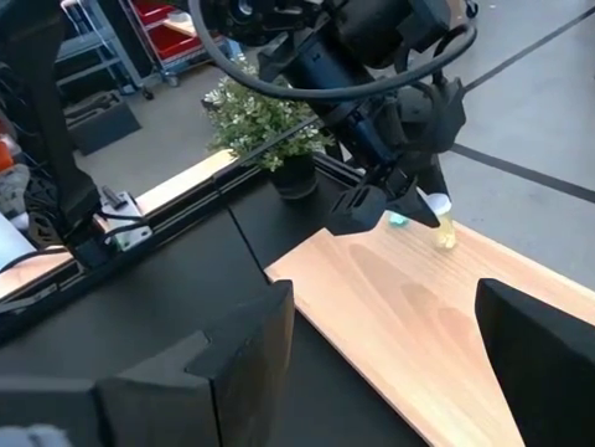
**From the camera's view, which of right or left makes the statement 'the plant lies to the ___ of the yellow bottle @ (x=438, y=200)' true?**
left

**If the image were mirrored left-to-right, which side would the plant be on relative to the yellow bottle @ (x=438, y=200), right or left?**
right

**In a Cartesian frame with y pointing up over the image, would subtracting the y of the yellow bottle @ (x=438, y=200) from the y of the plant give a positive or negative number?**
positive

